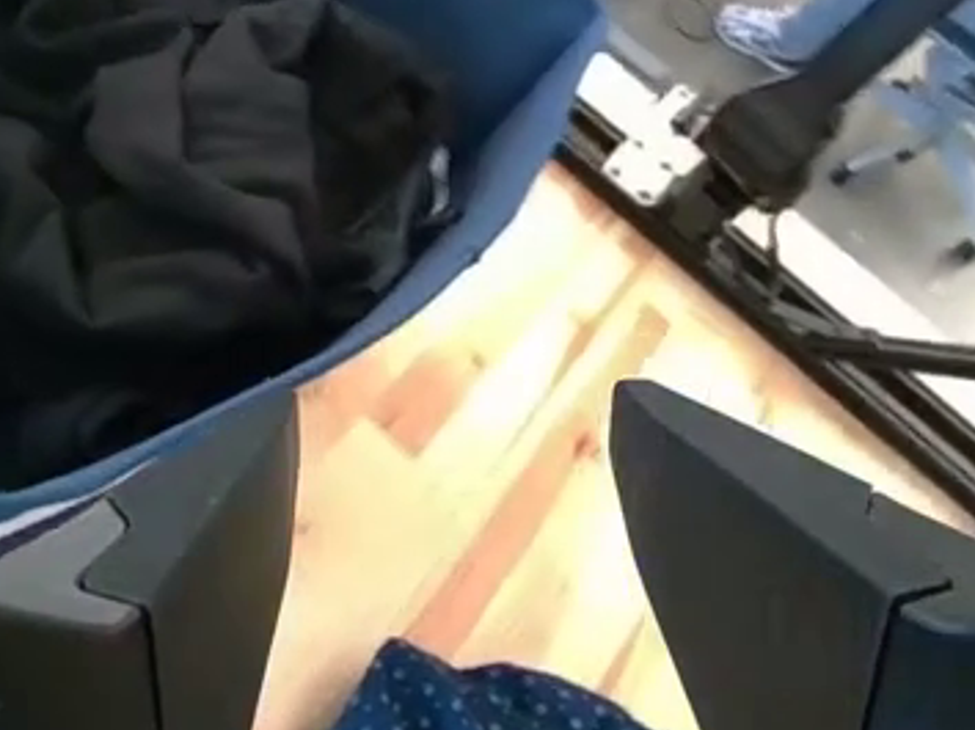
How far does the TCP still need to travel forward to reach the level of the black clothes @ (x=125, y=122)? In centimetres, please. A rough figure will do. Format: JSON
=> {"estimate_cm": 26}
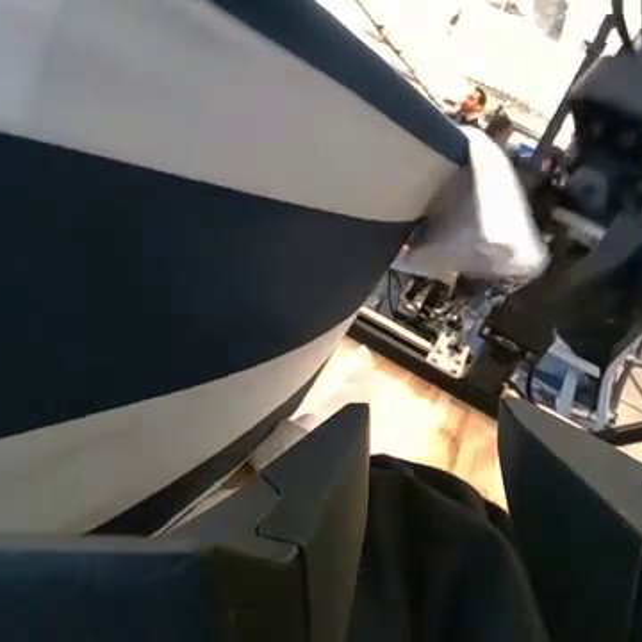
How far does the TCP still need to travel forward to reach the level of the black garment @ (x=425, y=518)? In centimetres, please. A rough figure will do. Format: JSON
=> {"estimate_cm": 9}
